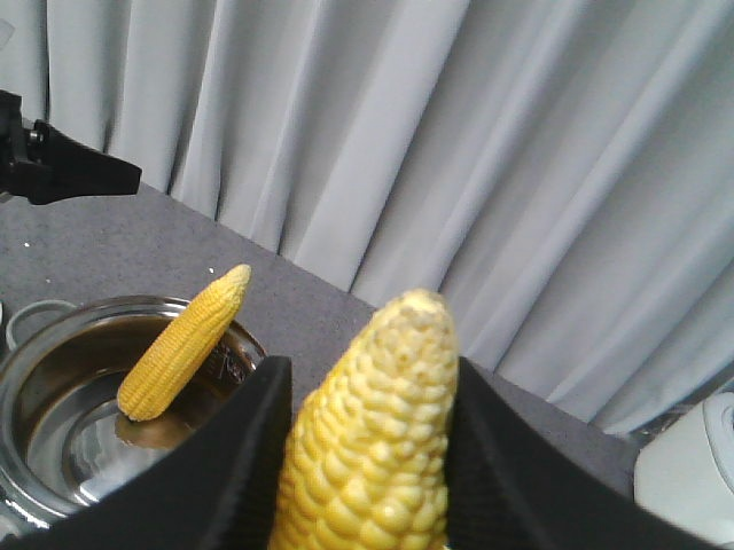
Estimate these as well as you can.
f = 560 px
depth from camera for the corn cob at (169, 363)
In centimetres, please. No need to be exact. It's about 55 cm away.
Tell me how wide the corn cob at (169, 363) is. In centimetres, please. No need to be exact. Close to 5 cm.
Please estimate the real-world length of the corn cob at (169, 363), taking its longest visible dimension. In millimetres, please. I make the corn cob at (169, 363) about 186 mm.
